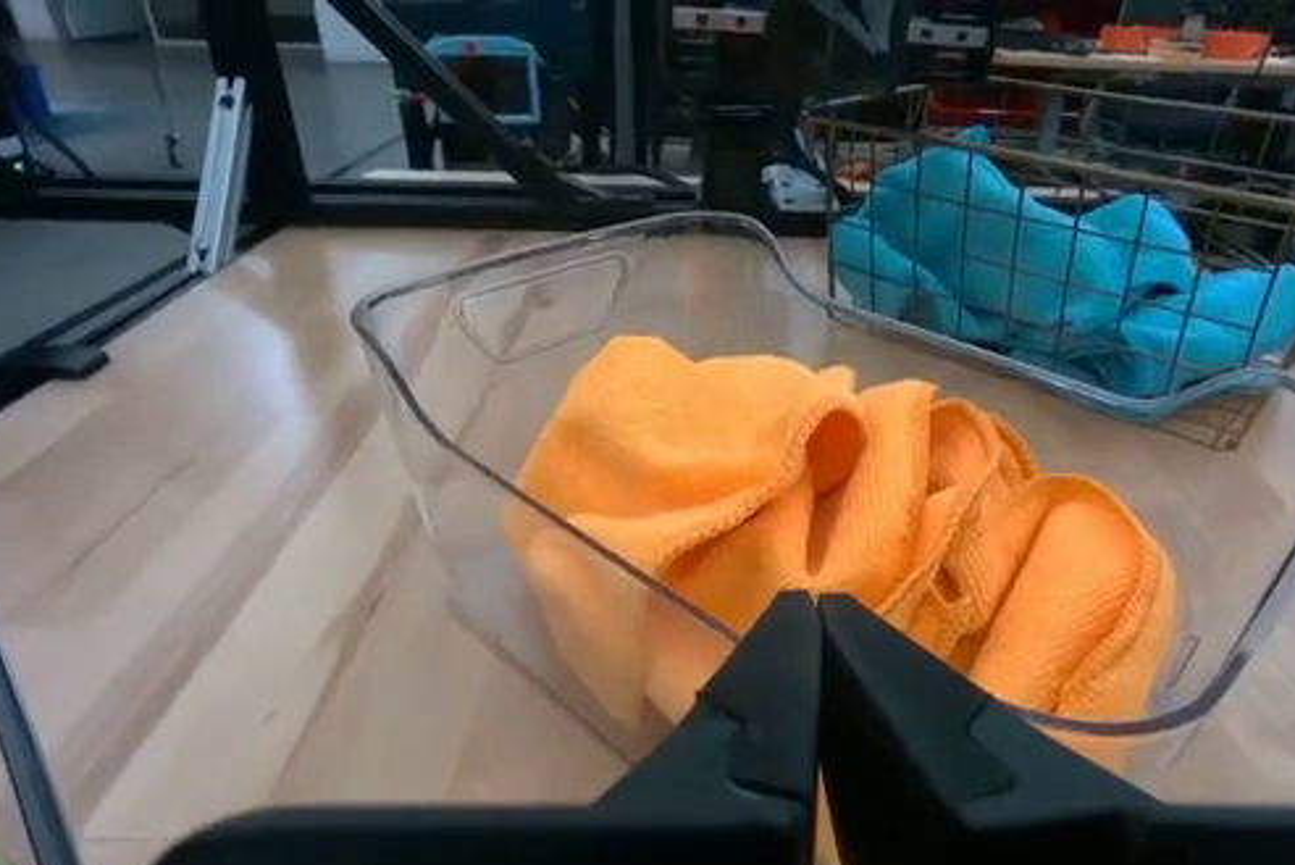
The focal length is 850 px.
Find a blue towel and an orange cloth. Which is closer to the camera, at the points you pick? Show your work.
Blue towel: pixel (1059, 287), depth ≈ 43.5 cm
Orange cloth: pixel (763, 482), depth ≈ 21.4 cm
Depths: 21.4 < 43.5
Closer to the camera: orange cloth
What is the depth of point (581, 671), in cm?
23.6
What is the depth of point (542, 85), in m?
2.439
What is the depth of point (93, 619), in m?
0.289
